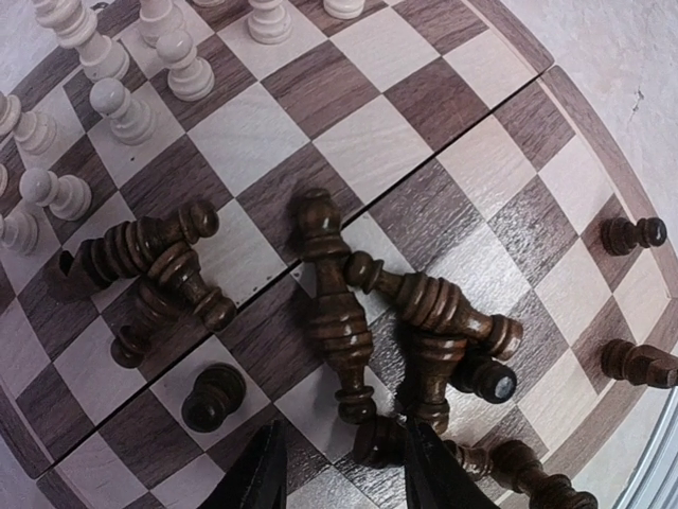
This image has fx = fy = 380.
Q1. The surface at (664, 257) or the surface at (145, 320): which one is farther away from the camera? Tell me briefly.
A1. I'd go with the surface at (664, 257).

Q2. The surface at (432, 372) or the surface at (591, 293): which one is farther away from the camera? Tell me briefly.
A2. I'd go with the surface at (591, 293).

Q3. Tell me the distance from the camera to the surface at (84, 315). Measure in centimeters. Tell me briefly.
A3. It's 10.7 centimetres away.

